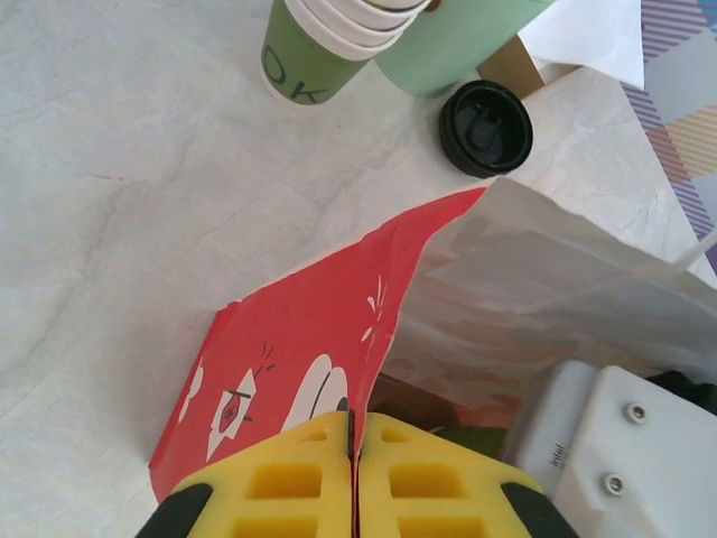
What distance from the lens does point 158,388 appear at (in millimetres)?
287

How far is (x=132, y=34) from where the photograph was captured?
31.2 centimetres

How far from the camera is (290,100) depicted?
34.1 centimetres

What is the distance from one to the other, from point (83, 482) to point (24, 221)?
16.3 cm

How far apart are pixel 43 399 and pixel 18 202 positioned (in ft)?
0.398

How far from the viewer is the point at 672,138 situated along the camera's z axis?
61.6 cm

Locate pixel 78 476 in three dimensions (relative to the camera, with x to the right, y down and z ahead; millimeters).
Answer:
(-164, 124, 261)

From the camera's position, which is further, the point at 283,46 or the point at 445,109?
the point at 445,109

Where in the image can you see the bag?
[291, 348]

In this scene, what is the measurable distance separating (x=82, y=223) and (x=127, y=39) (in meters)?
0.137

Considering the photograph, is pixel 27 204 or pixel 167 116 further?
pixel 167 116

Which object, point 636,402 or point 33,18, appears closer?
point 636,402

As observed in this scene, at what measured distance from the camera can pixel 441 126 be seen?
39.8 centimetres

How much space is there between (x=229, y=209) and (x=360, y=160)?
0.399ft

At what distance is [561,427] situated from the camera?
0.118m

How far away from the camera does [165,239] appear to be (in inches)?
11.87

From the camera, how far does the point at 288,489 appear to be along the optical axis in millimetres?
72

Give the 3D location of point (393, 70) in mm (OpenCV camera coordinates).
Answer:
(37, -180, 393)
